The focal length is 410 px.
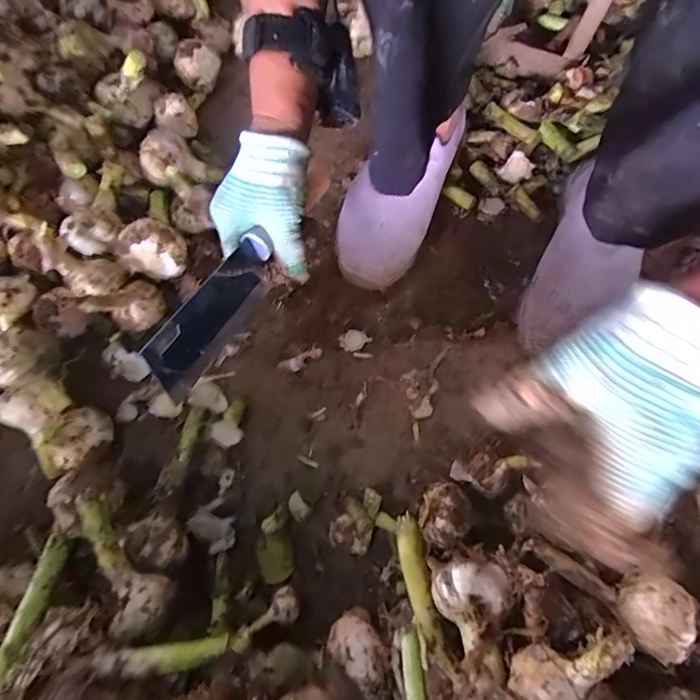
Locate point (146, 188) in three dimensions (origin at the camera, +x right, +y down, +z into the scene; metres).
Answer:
(-0.224, -0.178, 0.450)

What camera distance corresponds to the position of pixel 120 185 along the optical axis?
426 millimetres

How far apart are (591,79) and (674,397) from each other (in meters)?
0.415

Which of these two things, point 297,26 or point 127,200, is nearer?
point 297,26

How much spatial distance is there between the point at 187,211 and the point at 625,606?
0.507 meters

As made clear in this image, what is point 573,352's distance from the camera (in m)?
0.204

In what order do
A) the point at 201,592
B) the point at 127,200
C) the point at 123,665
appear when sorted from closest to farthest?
the point at 123,665
the point at 201,592
the point at 127,200

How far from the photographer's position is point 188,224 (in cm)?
43.1

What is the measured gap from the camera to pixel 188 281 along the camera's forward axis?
0.434 m

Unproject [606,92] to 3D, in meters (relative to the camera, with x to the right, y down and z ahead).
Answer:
(0.264, -0.266, 0.421)

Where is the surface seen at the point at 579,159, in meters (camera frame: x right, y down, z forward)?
(0.251, -0.209, 0.447)

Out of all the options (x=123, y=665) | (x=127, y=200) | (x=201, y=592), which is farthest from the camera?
(x=127, y=200)

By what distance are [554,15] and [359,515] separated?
644 millimetres

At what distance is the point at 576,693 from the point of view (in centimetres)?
23.2

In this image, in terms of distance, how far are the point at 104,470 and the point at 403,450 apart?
27.4 cm

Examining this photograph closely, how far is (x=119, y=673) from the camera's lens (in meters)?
0.261

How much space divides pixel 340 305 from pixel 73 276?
10.10 inches

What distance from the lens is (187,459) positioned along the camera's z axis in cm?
37.9

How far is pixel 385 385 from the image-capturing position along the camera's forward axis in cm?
40.7

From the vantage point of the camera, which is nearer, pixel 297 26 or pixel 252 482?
pixel 297 26

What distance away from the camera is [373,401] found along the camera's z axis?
404 mm

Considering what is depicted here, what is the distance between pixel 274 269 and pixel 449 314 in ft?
0.645

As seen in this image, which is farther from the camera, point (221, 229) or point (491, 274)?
point (491, 274)
